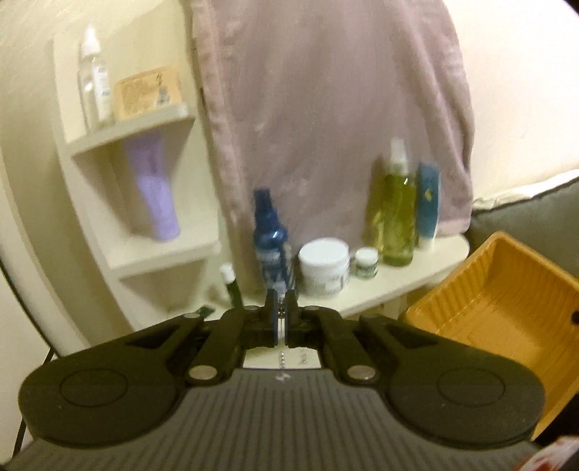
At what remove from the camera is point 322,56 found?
0.266 meters

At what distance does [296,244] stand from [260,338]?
25.0 centimetres

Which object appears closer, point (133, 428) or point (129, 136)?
point (133, 428)

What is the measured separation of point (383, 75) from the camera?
290 mm

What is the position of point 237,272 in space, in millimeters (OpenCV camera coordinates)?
(-61, 54, 350)

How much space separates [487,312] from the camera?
0.312 m

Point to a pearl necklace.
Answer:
(281, 357)

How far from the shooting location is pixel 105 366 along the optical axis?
0.176 feet

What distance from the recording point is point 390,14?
0.257 m

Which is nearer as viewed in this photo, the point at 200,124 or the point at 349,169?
the point at 200,124

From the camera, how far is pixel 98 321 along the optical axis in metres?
0.339

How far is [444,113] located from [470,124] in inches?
2.68

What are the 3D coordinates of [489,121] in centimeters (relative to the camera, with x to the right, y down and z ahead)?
(43.1, -22.9, 41.5)

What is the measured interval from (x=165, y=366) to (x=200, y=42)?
294 mm

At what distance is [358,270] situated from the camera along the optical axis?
0.355 metres

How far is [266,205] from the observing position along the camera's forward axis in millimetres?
284

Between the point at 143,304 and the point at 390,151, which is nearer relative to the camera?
the point at 143,304

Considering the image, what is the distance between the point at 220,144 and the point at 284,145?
7.2cm
